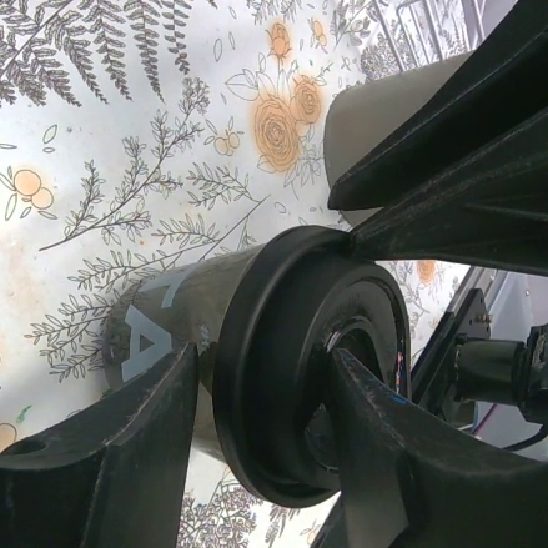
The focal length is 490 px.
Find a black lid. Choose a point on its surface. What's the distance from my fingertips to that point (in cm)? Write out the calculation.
Where the fingertips would meet: at (260, 358), depth ≈ 14.9 cm
Black lid: at (308, 300), depth ≈ 13.4 cm
Ahead = object depth - fingertip depth = 13.4 - 14.9 = -1.5 cm
Right of the fingertips ≈ 1.3 cm
Down from the fingertips ≈ -1.8 cm
Straight-line distance = sqrt(ahead^2 + right^2 + down^2) = sqrt((-1.5)^2 + 1.3^2 + (-1.8)^2) = 2.7 cm
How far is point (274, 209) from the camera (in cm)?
28.8
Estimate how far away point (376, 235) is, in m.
0.150
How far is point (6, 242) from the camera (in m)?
0.177
